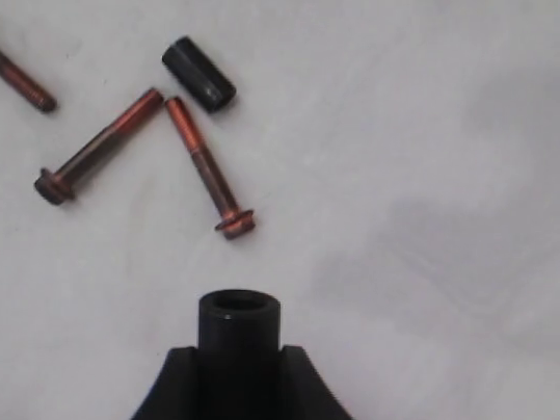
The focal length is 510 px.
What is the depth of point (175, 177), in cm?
24.8
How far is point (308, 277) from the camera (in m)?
0.248
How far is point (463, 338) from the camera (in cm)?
24.6
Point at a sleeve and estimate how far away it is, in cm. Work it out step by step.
Pixel: (239, 378)
Edge pixels: (197, 378), (278, 378)
Apparent size = 278 − 197 = 81 px
Physical size ≈ 1.7 cm
Depth = focal length × physical size ÷ apparent size = 510 × 1.7 ÷ 81 = 10.7 cm
